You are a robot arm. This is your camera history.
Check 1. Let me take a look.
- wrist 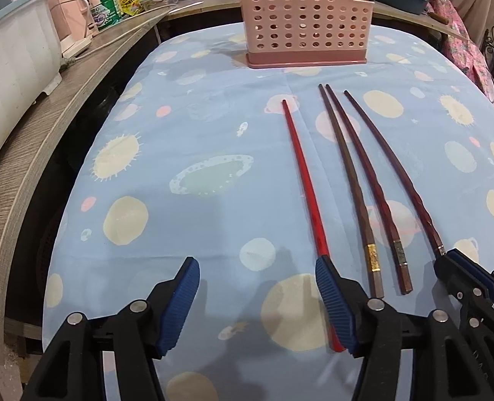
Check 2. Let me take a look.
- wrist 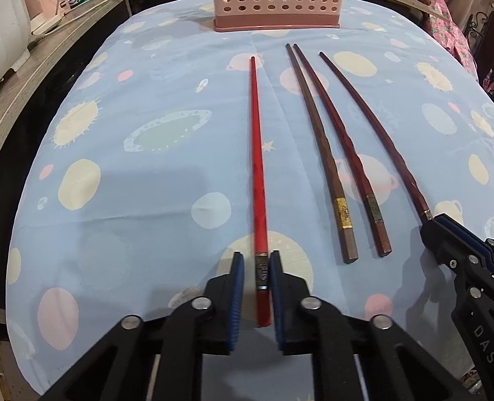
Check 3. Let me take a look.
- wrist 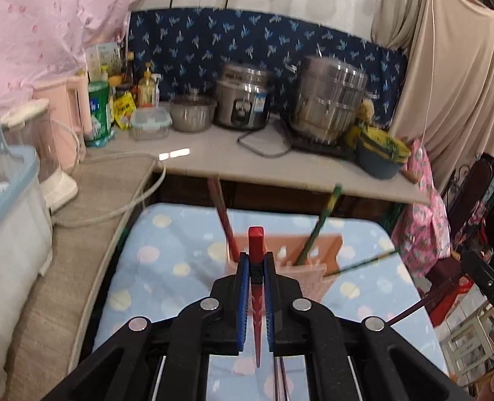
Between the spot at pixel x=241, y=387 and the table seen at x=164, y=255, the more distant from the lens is the table seen at x=164, y=255.
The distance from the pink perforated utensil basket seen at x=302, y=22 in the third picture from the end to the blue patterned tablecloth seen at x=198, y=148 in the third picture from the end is 21.2 cm.
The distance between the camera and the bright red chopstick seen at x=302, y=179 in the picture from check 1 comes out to 18.4 cm.
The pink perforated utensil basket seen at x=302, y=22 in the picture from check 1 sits 23.0 cm from the camera.
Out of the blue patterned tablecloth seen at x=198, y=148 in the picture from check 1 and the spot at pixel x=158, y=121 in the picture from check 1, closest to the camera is the blue patterned tablecloth seen at x=198, y=148 in the picture from check 1.
